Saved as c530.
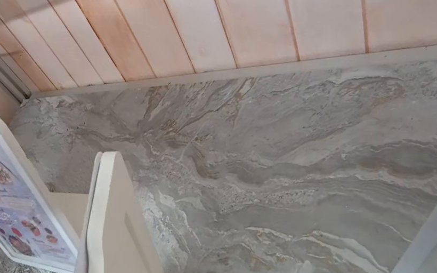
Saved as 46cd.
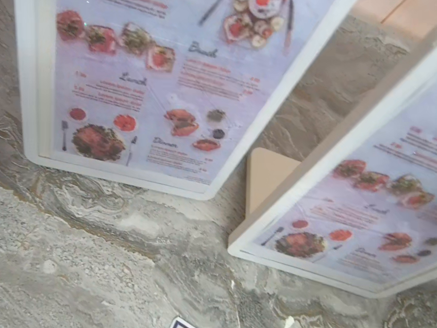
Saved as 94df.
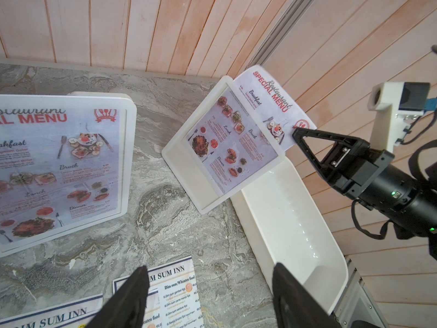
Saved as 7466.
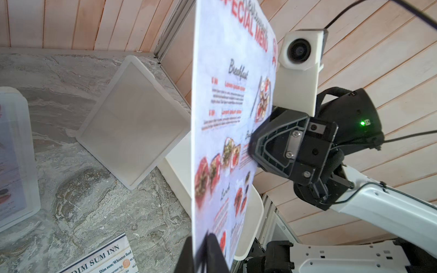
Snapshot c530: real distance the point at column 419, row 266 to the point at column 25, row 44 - 668 mm
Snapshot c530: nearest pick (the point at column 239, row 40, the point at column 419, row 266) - The point at column 419, row 266
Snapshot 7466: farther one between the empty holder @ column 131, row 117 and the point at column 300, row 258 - The point at column 300, row 258
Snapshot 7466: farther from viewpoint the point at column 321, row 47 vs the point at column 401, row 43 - The point at column 401, row 43
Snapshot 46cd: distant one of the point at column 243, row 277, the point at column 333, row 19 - The point at column 243, row 277
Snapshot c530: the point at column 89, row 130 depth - 566 mm
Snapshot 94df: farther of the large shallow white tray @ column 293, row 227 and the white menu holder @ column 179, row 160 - The large shallow white tray
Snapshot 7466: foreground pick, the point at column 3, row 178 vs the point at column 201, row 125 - The point at column 201, row 125
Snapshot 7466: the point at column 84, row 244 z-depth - 297 mm
